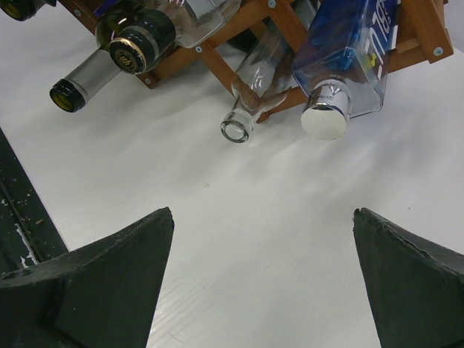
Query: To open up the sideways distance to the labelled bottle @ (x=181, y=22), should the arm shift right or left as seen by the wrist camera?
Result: Right
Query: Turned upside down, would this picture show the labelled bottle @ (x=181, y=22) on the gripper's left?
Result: No
